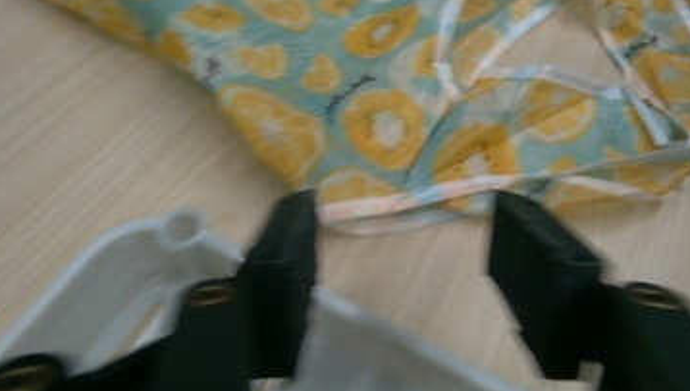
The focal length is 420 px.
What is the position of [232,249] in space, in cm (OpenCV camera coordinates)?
(-4.1, 2.0, 15.5)

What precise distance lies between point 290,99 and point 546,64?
154 millimetres

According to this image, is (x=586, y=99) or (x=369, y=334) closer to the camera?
(x=369, y=334)

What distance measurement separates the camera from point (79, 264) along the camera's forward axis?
14.8 cm

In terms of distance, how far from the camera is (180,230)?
158 mm

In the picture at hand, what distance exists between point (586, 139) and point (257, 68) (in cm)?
17.6

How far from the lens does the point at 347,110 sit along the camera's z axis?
0.689 feet

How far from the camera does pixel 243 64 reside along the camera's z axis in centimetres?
22.4

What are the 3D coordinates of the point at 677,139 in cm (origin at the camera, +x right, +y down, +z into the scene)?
(18.2, -3.1, 21.7)

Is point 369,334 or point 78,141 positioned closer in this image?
point 369,334

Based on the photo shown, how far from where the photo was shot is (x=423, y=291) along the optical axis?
0.180 m

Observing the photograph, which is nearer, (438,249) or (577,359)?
(577,359)

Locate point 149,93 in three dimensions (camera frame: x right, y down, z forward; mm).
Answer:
(-108, -57, 237)

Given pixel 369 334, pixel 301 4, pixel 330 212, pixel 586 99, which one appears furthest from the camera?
pixel 301 4

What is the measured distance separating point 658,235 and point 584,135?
5.9 cm

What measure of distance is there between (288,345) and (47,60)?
26.0cm

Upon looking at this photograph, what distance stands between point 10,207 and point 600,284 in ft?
0.784

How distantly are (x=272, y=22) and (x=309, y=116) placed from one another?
7.0 cm

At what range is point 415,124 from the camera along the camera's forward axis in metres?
0.207

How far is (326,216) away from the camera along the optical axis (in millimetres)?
187

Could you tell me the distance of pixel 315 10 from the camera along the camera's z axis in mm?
247

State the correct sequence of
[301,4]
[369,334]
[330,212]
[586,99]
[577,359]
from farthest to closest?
[301,4]
[586,99]
[330,212]
[369,334]
[577,359]

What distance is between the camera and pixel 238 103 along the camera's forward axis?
8.26 inches
